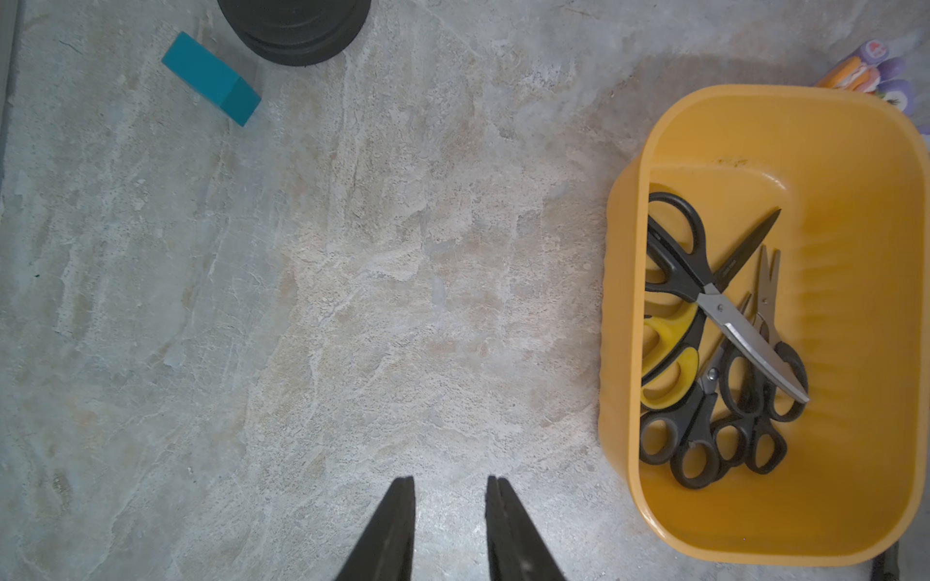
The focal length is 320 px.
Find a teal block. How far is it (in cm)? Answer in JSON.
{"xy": [189, 59], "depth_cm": 21.4}
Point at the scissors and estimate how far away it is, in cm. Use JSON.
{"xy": [689, 277], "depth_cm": 22.5}
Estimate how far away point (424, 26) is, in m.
0.238
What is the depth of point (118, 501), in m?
0.234
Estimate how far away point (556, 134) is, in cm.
23.8
